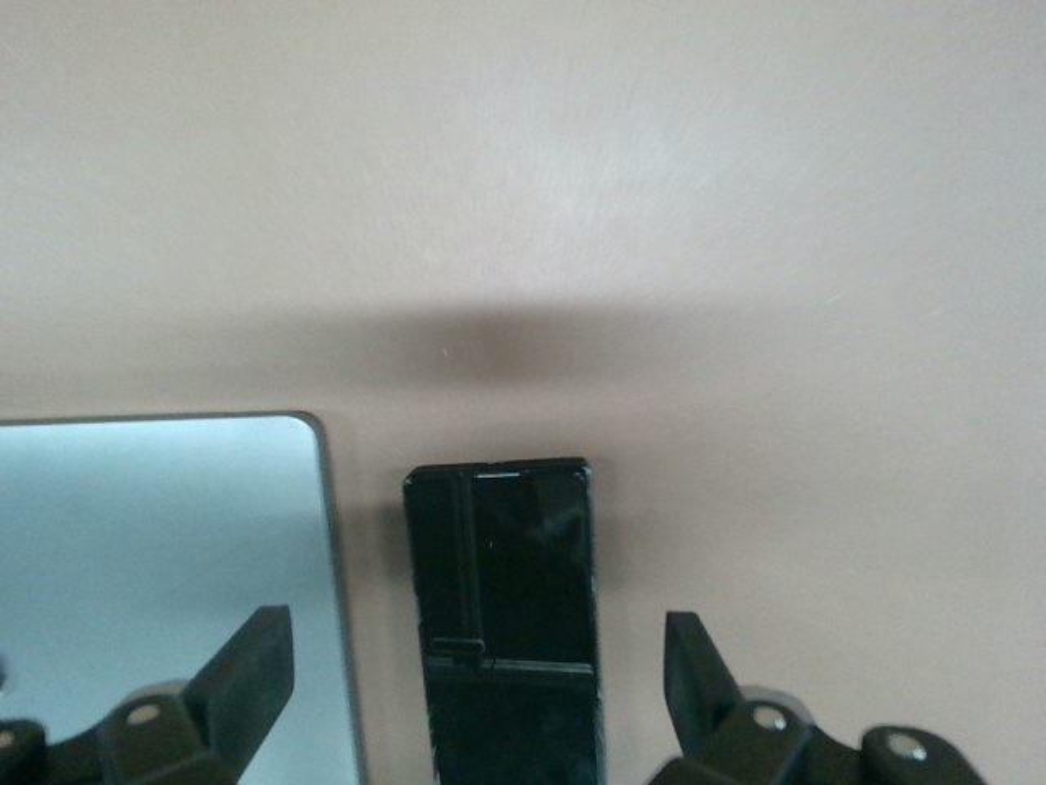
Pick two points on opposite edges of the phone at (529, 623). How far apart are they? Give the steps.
True size ~ 6.9 cm
Opposite edges: (418, 630), (594, 620)
Size in the image = sqrt((594 - 418)**2 + (630 - 620)**2) = 176 px
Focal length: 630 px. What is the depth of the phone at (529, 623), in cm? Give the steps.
Depth = focal length * true size / size in the image = 630 * 6.9 / 176 = 24.7 cm
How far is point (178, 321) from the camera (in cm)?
24.0
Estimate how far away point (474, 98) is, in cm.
22.1
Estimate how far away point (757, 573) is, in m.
0.250
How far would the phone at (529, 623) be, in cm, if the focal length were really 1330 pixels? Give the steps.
Depth = focal length * true size / size in the image = 1330 * 6.9 / 176 = 52.1 cm
